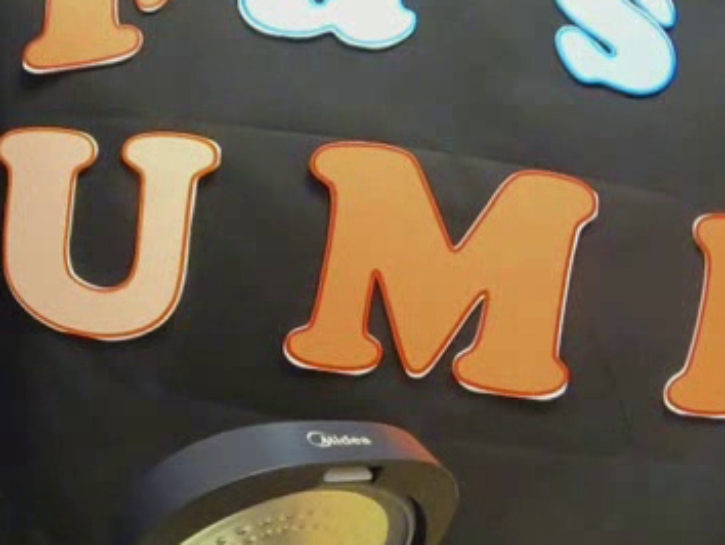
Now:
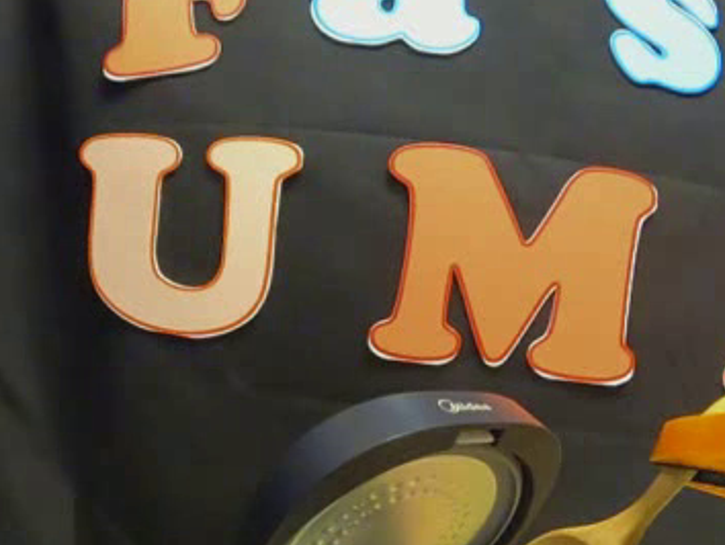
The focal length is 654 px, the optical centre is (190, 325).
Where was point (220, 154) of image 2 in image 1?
[136, 150]
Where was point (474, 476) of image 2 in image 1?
[357, 510]
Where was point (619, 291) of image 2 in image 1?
[553, 302]
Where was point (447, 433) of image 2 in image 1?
[315, 470]
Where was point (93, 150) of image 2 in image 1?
[9, 144]
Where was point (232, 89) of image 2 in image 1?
[153, 82]
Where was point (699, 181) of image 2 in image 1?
[644, 187]
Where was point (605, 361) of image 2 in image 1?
[536, 375]
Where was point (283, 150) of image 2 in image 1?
[200, 147]
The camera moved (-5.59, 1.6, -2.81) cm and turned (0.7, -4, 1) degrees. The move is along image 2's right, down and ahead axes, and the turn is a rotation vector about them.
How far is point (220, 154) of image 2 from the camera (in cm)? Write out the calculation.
Match in image 1: (136, 150)
Lens distortion: too large to triangulate
Estimated depth: about 84.2 cm
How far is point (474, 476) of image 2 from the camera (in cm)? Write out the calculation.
Match in image 1: (357, 510)
Lens distortion: too large to triangulate
Estimated depth: about 38.2 cm
